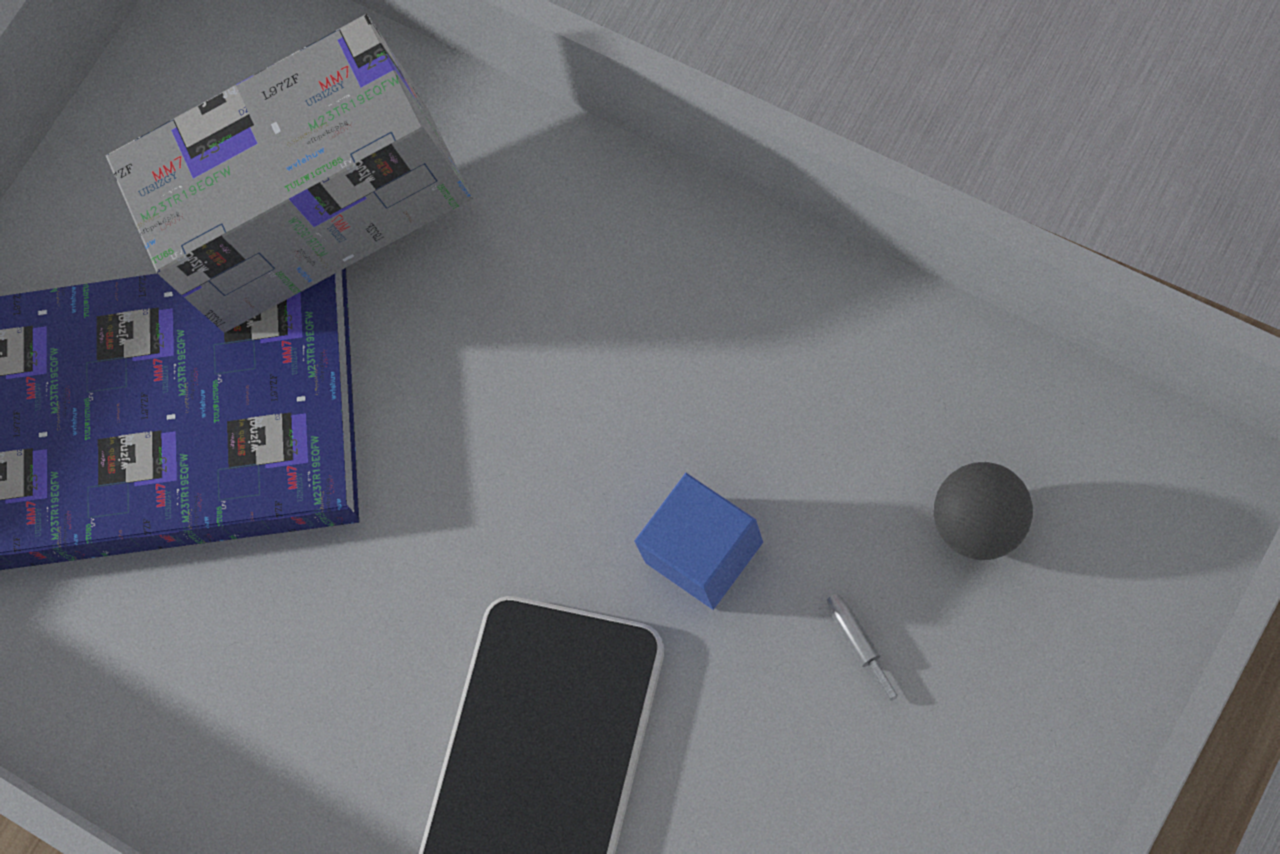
The real-world distance between the block at [699, 540] and the box at [288, 176] is approximately 22.2 cm.
The ball at [983, 511] appears at a camera distance of 90.2 cm.
The vector from point [977, 845] to the ball at [983, 511] has a length of 13.2 cm.
The depth of the block at [699, 540] is 91.8 cm.
Judging by eye, the box at [288, 176] is 92.4 cm from the camera.
Point [569, 507] lies at roughly 96.8 cm from the camera.
The distance between the lens and point [977, 845] is 89.8 cm.
Between point [1049, 110] and point [475, 677], the one closer to the camera is point [475, 677].
